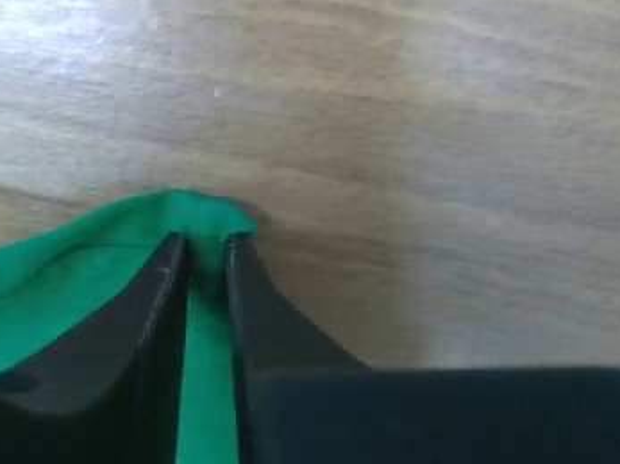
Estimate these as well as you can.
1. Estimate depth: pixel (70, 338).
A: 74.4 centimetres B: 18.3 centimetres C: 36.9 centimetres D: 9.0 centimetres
D
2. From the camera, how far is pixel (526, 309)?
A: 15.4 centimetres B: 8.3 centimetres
A
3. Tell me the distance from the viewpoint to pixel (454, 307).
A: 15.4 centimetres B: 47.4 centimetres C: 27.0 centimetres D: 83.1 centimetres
A
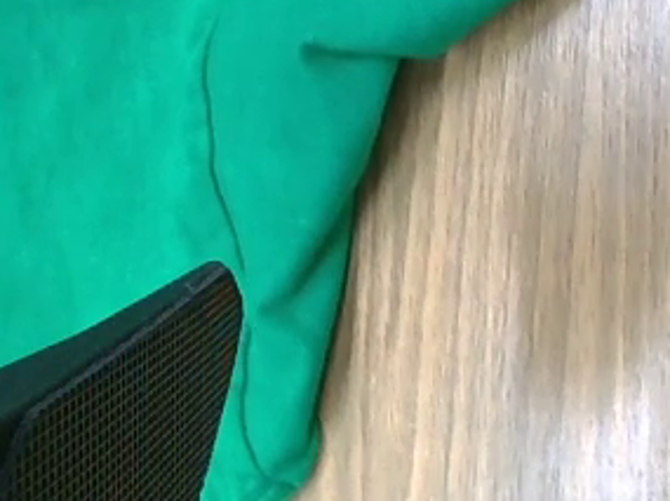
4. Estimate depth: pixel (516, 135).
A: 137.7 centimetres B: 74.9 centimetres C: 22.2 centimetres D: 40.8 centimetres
C
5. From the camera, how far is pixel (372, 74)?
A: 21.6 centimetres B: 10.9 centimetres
A
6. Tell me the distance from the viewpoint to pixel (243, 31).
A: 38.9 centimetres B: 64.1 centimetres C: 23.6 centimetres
C
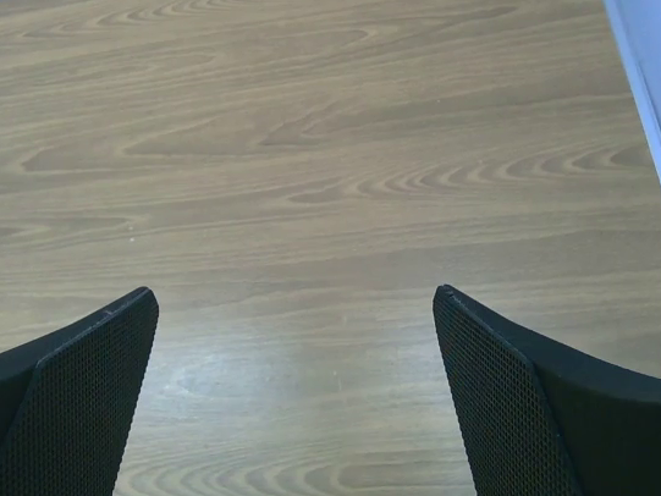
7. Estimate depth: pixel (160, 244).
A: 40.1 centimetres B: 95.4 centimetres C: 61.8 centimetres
A
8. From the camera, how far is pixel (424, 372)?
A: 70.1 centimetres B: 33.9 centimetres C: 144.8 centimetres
B
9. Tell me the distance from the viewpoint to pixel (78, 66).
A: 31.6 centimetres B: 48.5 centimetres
B
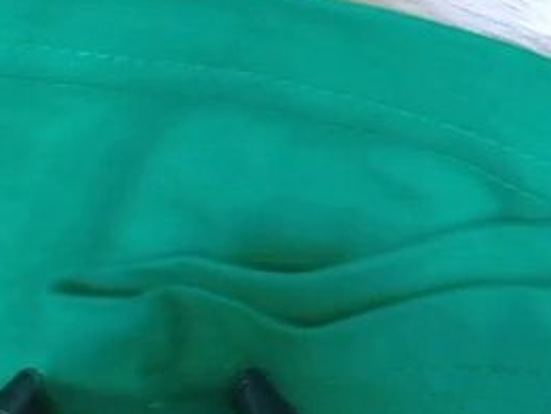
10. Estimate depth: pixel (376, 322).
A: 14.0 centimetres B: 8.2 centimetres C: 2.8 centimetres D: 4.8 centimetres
A
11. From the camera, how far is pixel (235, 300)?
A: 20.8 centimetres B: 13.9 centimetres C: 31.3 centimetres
B
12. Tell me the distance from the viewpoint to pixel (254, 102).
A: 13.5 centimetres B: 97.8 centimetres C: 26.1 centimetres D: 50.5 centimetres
A
